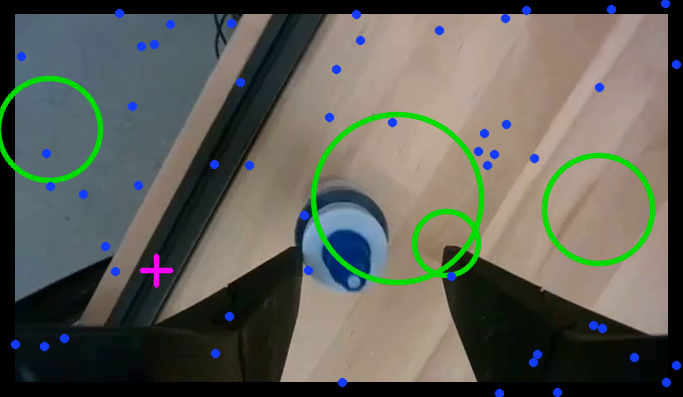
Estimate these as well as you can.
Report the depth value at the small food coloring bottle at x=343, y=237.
Around 95 mm.
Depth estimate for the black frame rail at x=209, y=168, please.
The black frame rail at x=209, y=168 sits about 170 mm away.
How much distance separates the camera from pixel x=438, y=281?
Somewhere near 202 mm.
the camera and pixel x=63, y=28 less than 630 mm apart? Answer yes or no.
no
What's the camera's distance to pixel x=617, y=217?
That's 206 mm.
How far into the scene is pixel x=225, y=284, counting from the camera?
192 mm.
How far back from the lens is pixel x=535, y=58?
190 mm, roughly.
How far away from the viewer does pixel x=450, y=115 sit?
Estimated at 190 mm.
